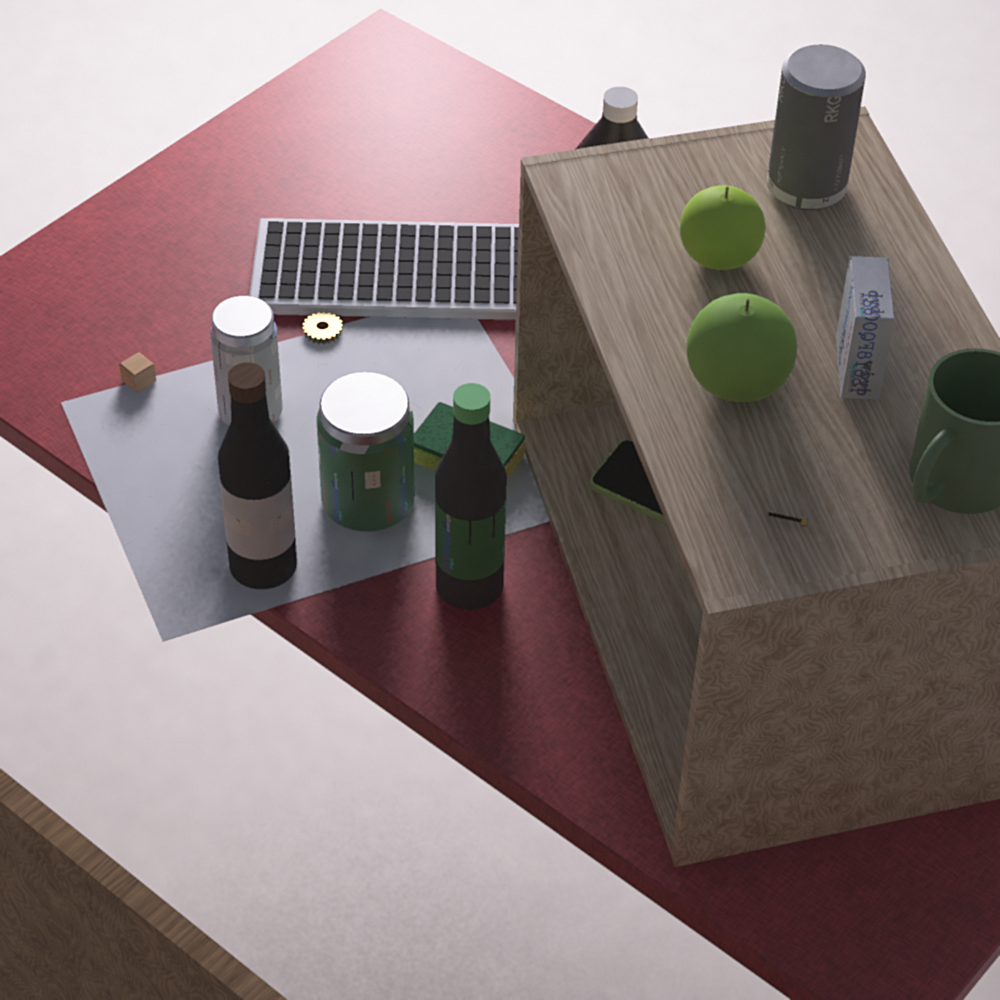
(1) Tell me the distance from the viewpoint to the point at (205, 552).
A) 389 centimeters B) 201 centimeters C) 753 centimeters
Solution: B)
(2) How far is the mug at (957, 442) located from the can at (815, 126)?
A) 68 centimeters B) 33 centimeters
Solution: B)
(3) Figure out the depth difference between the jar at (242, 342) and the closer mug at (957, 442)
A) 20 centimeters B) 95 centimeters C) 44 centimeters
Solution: C)
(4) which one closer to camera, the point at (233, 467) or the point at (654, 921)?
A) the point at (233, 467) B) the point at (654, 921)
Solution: A)
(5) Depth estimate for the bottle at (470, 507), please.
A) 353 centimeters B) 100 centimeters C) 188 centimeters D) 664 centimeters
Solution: C)
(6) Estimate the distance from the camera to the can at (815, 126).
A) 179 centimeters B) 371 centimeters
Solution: A)
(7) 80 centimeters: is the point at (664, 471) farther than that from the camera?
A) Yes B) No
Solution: A)
